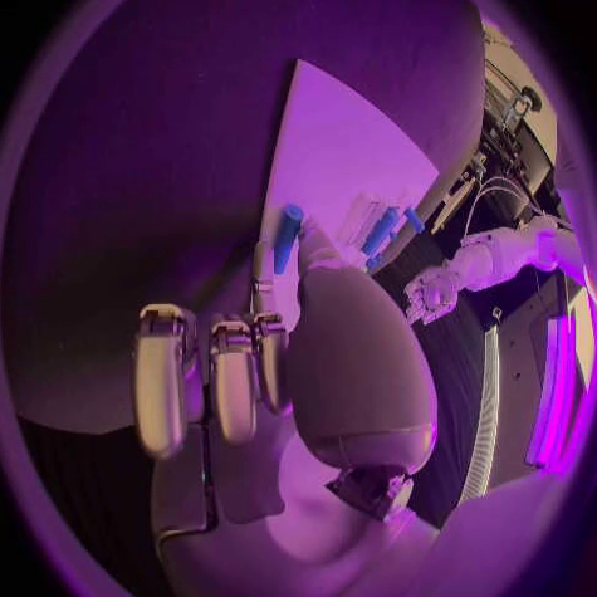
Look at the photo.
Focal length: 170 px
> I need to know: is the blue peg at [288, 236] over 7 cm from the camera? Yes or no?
yes
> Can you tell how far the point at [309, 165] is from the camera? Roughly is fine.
roughly 10 cm
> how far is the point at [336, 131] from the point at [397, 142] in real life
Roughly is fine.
roughly 9 cm
